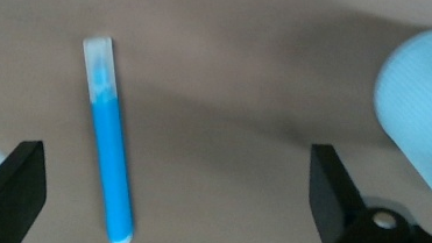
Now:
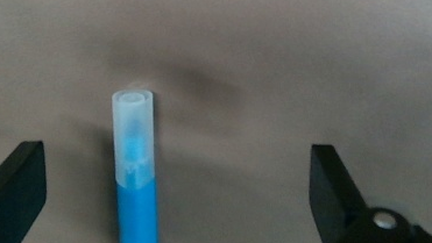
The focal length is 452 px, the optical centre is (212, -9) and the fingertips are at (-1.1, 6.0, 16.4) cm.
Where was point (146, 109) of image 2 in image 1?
[107, 50]
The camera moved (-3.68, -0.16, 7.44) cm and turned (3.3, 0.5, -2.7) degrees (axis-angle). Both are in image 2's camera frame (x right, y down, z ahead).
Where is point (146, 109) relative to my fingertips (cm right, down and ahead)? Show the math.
Match in image 1: (107, 50)
Lens distortion: small
Without the rotation = (107, 50) rotated by (-3.3, -0.5, 2.7) degrees = (99, 72)
Shift in x = 99 - 146 = -47 px
Pixels from centre = 99 - 212 = -113 px
Depth = (focal length × move right - pixels from centre × move ahead) / shift = (452 × (-3.68) - (-113) × 7.44) / (-47) = (-1663.36 - (-840.72)) / (-47) = -822.64 / (-47) = 17.5 cm
Right of the camera = (x - centre x) × depth / focal length = (146 - 212) × 17.5 / 452 = -2.6 cm
Down from the camera = (y - centre y) × depth / focal length = (109 - (-9)) × 17.5 / 452 = 4.6 cm
Offset = (right, down, depth) - fingertips = (-2.6, 4.6, 17.5) - (-1.1, 6.0, 16.4) = (-1.5, -1.4, 1.1) cm
Between the fingers? maybe
